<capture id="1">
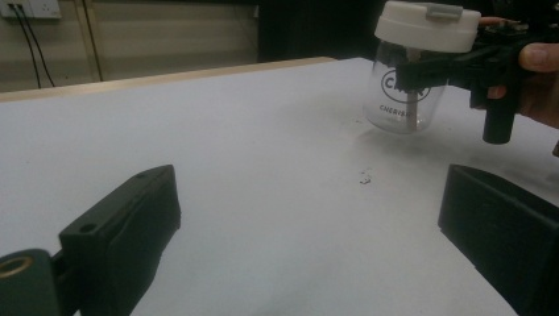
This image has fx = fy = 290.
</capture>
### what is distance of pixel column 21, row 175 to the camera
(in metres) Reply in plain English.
That's 0.214 metres.

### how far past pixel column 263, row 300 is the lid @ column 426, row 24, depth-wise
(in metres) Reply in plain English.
Around 0.083 metres deeper.

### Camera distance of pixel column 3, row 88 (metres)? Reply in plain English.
Approximately 1.085 metres.

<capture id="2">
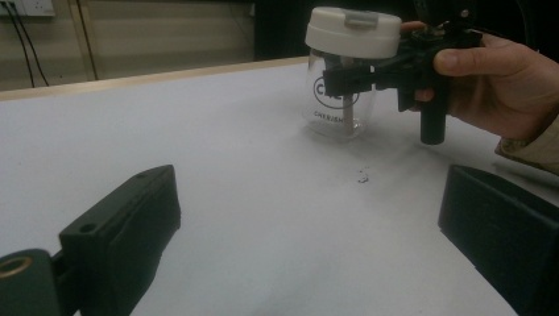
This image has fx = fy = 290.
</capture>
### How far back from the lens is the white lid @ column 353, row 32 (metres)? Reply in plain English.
Approximately 0.226 metres.

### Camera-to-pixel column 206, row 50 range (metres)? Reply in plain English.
It's 1.623 metres away.

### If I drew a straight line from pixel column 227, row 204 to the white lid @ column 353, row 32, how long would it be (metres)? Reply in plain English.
Close to 0.166 metres.

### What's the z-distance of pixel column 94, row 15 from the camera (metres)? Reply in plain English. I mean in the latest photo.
Maybe 1.186 metres.

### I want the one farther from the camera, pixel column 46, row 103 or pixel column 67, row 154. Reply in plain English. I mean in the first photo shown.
Pixel column 46, row 103 is the farther one.

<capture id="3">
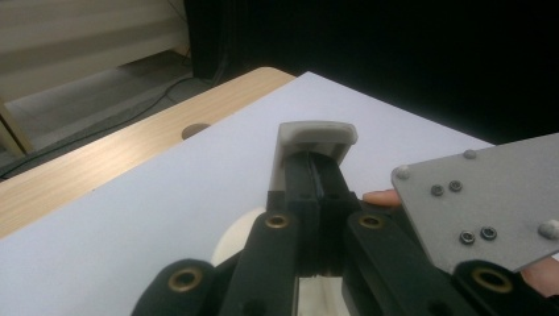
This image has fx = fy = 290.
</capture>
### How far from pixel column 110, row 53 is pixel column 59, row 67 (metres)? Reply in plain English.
My estimate is 0.217 metres.

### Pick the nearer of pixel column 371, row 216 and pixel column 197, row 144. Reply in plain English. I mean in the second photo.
That's pixel column 371, row 216.

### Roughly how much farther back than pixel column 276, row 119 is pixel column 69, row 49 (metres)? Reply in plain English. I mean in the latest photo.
Roughly 0.757 metres.

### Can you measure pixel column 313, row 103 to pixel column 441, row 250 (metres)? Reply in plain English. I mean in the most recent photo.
I'd say 0.385 metres.

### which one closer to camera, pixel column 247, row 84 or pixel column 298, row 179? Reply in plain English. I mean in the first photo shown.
Pixel column 298, row 179 is in front.

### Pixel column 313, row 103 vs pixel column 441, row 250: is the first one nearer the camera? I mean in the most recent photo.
No

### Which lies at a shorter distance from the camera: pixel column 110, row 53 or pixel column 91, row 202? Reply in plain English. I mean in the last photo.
Should be pixel column 91, row 202.

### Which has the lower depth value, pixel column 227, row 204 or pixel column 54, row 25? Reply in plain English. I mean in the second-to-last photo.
Looks like pixel column 227, row 204.

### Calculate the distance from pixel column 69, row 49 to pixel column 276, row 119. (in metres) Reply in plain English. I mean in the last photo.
That's roughly 1.214 metres.

